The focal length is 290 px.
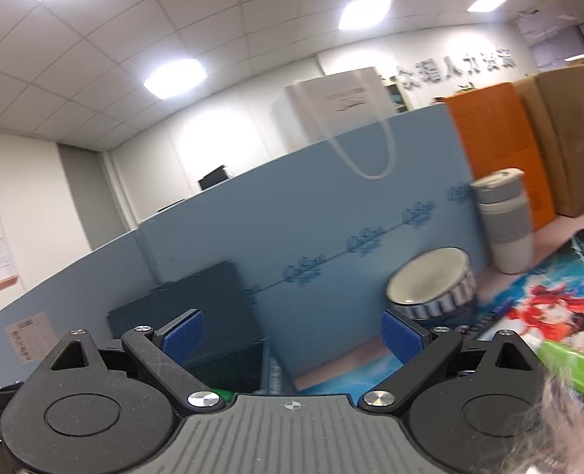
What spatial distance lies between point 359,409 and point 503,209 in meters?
0.40

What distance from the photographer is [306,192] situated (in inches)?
14.02

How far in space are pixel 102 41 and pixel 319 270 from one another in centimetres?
245.0

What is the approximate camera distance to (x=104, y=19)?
1340 millimetres

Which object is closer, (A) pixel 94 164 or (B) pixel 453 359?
(B) pixel 453 359

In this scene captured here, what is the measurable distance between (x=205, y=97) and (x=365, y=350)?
162.74 inches

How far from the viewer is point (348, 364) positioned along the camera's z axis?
1.180 feet

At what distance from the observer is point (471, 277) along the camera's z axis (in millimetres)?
292

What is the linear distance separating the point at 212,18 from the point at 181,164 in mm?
2182

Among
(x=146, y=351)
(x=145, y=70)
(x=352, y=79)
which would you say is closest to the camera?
(x=146, y=351)

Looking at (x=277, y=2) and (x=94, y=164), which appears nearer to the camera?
(x=277, y=2)

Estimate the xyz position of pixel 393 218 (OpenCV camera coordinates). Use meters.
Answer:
(0.132, -0.024, 0.374)

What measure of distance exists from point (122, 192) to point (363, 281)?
426.1 centimetres

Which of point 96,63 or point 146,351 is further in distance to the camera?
point 96,63

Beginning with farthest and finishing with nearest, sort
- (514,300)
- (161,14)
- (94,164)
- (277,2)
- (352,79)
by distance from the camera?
(94,164), (277,2), (161,14), (352,79), (514,300)

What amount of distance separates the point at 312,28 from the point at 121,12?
226.0cm

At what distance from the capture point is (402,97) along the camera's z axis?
3475 millimetres

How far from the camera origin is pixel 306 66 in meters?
3.68

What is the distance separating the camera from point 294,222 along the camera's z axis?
1.171 ft

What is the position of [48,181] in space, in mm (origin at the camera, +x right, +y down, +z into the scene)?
(-2498, -580, 2265)

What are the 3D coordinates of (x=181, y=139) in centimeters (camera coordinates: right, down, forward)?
(-152.3, -135.0, 376.8)

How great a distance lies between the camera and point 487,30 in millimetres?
3492

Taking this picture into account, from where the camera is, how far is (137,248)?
1.165 feet
